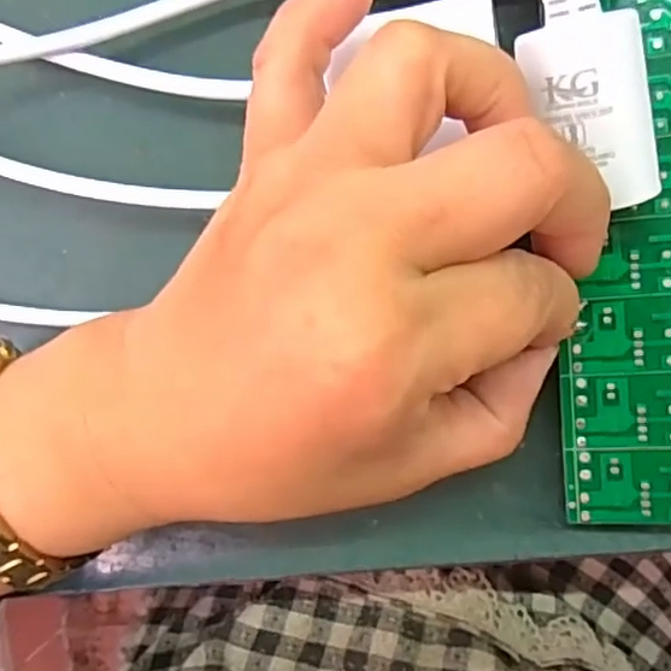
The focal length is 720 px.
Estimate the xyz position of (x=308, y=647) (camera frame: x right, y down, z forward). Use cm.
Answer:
(-0.9, 12.0, 27.8)

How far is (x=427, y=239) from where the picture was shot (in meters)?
0.13

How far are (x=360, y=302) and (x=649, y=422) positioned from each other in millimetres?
100

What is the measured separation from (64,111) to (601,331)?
165mm

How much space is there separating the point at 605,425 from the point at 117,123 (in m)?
0.16

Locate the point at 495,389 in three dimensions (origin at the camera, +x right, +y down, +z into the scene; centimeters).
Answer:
(4.0, 1.4, 17.7)

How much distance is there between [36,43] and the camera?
0.21 meters

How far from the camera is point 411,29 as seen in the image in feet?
0.45

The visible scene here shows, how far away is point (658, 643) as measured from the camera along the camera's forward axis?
11.88 inches

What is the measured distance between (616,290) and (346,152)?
86mm

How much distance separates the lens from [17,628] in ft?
3.37

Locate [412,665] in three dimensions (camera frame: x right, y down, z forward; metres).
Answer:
(0.030, 0.123, 0.266)

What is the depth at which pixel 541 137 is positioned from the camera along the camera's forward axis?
0.13 meters

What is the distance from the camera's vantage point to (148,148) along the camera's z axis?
21.1 centimetres

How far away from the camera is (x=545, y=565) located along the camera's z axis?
1.044 feet

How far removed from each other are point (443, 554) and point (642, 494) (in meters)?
0.06

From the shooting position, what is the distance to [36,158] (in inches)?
8.40
